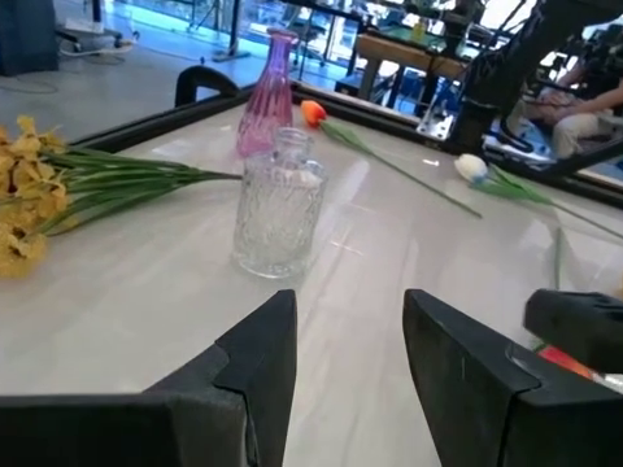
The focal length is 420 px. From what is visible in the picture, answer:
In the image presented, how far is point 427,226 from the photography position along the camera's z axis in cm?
46.2

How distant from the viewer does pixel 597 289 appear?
421 mm

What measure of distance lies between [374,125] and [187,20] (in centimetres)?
420.1

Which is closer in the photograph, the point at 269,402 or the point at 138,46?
the point at 269,402

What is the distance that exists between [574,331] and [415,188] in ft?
1.28

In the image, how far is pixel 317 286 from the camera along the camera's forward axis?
33.5 centimetres

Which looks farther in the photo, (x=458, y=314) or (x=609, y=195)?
(x=609, y=195)

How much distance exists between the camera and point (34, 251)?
0.27 meters

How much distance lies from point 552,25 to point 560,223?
24.4 centimetres

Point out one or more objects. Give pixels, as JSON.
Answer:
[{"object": "clear vase", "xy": [279, 213]}]

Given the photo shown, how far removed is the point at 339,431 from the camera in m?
0.23

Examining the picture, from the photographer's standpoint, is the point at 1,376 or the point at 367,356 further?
the point at 367,356

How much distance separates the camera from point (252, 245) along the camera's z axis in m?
0.32

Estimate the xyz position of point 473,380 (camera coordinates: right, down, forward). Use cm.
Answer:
(2.7, 2.5, 6.9)

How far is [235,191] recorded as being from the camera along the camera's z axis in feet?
1.44

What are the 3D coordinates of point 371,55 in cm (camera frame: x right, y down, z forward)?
(31.3, -92.5, 218.4)

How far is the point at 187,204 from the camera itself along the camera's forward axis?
39.7 centimetres

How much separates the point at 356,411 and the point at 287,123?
362mm
